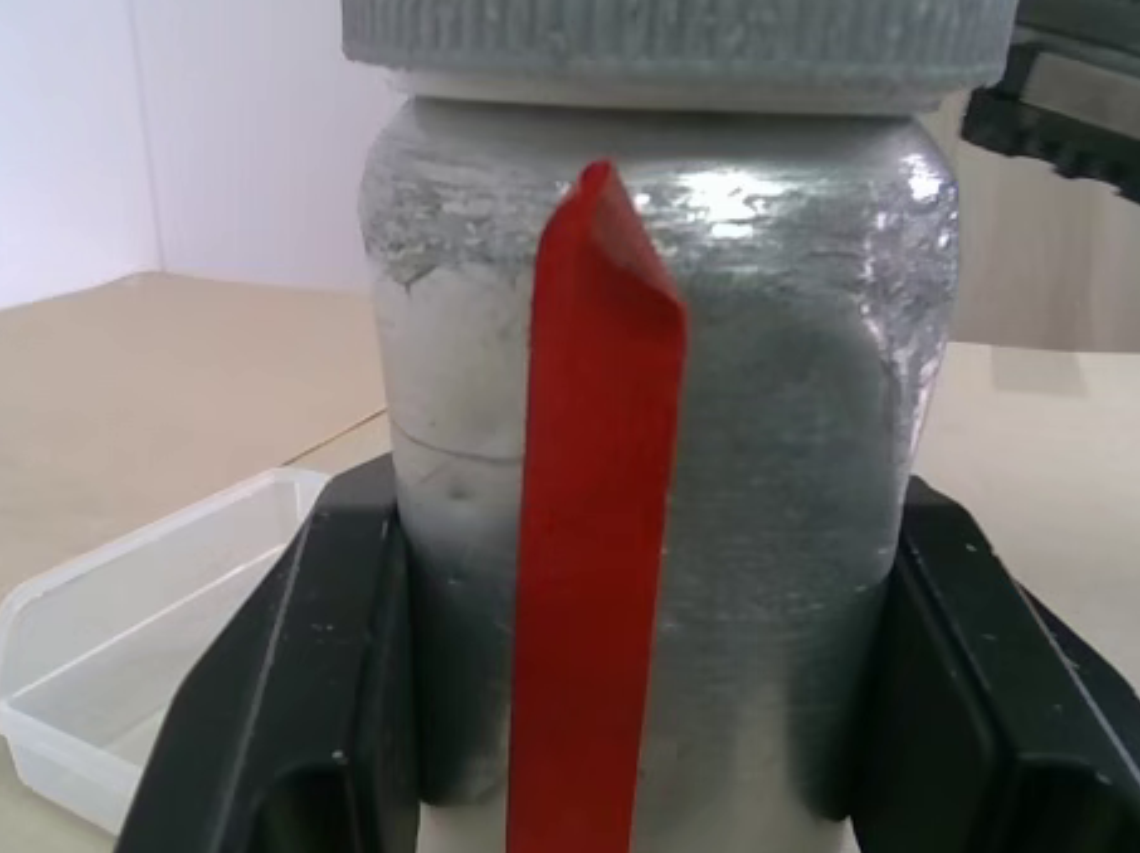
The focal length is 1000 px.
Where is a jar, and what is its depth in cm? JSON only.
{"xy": [655, 577], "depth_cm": 6.5}
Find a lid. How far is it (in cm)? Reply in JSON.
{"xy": [680, 1], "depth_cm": 5.7}
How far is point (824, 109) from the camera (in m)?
0.06
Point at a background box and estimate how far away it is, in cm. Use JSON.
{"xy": [149, 637], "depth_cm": 25.6}
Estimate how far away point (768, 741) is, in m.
0.07
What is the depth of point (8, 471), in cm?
41.1
